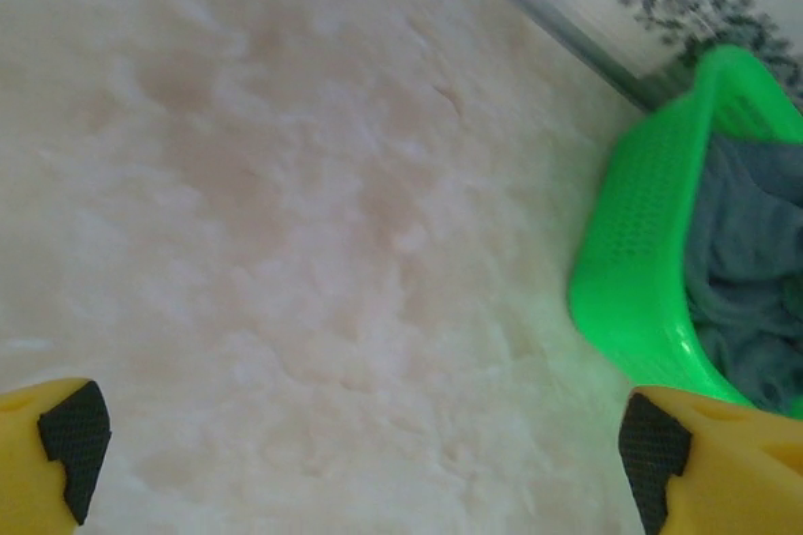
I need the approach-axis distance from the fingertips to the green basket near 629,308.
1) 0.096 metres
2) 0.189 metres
2)
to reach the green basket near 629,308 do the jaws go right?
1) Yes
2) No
1)
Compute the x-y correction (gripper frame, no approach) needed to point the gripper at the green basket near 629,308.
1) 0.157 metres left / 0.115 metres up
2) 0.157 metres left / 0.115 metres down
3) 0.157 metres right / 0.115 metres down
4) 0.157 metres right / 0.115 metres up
3)
